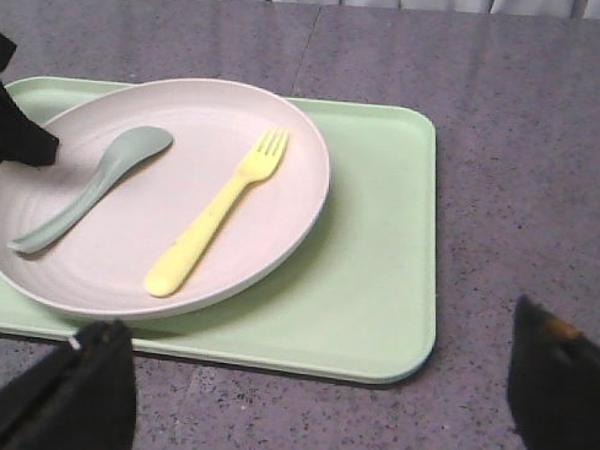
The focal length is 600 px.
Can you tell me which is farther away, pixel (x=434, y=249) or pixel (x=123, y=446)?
Pixel (x=434, y=249).
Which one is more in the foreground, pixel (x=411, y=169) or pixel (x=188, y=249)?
Pixel (x=188, y=249).
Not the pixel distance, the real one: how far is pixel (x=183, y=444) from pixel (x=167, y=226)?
15.8 cm.
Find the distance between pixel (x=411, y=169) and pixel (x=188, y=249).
18.0 cm.
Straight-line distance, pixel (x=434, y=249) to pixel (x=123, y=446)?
29.4 cm.
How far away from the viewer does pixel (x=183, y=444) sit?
30.1 cm.
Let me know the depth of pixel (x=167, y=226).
41.4 cm.
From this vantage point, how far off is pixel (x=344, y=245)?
39.8 cm.
